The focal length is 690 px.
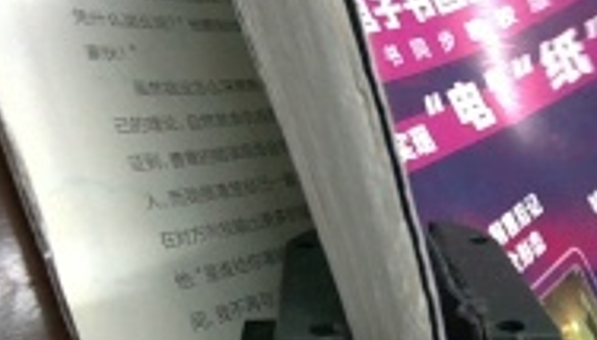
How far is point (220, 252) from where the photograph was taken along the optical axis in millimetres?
105

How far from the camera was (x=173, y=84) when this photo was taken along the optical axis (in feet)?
0.399

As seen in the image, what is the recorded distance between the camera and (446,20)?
6.01 inches

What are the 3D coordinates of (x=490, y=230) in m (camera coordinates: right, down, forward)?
(0.038, 0.012, 0.133)

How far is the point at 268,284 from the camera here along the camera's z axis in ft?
0.324

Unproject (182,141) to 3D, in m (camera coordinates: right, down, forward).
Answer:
(-0.019, -0.005, 0.118)

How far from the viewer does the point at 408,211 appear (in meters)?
0.075

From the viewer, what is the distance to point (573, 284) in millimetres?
142

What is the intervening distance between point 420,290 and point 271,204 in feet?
0.134

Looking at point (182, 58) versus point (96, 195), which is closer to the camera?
point (96, 195)

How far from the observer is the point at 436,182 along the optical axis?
128mm

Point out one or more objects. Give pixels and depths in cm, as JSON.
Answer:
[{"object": "purple cover", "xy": [592, 119], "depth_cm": 16.3}, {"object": "page block", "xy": [357, 246], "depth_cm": 7.8}, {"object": "open text page", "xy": [119, 90], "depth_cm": 11.5}]

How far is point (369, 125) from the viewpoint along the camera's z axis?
0.244 ft

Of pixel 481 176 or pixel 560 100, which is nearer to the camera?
pixel 481 176

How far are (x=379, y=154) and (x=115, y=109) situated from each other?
2.14 inches

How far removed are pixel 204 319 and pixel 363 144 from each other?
0.133 ft

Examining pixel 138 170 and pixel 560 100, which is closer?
pixel 138 170

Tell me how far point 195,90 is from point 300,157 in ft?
0.156
